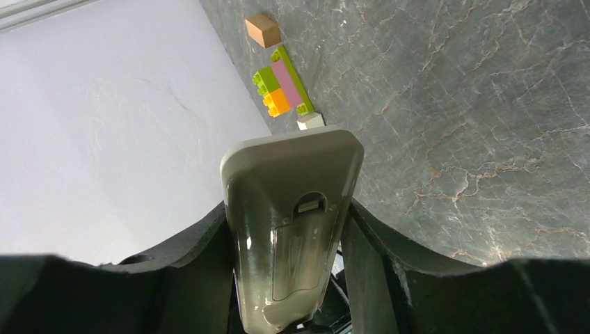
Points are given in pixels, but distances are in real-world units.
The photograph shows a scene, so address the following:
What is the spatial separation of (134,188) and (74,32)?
376mm

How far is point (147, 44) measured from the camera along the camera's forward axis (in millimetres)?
714

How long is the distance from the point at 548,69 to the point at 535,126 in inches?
1.28

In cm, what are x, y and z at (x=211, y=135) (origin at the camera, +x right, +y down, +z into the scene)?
(-20.3, -8.1, 75.0)

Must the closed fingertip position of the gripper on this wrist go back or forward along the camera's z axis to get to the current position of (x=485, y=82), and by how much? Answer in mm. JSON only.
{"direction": "forward", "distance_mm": 26}

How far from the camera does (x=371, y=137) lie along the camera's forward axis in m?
0.320

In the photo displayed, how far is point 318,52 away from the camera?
0.328 metres

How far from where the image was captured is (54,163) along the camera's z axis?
66.0 centimetres

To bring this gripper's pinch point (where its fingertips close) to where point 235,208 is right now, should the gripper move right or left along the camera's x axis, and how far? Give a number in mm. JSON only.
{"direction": "left", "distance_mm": 18}

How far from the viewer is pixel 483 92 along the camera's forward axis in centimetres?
18.0

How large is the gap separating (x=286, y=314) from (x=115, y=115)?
70.7 centimetres

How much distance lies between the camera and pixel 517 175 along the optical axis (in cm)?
18.8

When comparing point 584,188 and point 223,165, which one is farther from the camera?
point 584,188

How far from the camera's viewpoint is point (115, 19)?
696 mm

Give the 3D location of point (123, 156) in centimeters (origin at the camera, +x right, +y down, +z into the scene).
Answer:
(-39.6, -2.6, 69.7)

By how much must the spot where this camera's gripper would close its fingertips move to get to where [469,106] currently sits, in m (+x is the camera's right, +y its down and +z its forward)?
(0.116, -0.057, 0.045)

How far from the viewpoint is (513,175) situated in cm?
19.1

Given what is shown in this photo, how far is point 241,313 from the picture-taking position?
15.4 cm

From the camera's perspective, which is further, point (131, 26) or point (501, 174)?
point (131, 26)

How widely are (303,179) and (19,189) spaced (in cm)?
80.7

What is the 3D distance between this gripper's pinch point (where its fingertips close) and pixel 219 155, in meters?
0.633

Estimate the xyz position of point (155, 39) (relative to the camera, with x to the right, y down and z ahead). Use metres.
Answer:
(-0.332, -0.310, 0.719)

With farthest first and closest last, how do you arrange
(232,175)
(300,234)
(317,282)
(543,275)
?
1. (317,282)
2. (300,234)
3. (232,175)
4. (543,275)

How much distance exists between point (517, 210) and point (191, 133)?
2.227 ft

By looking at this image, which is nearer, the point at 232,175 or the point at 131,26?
the point at 232,175

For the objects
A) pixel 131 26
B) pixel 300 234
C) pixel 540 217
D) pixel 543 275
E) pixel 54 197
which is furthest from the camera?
pixel 131 26

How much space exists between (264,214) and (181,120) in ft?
2.284
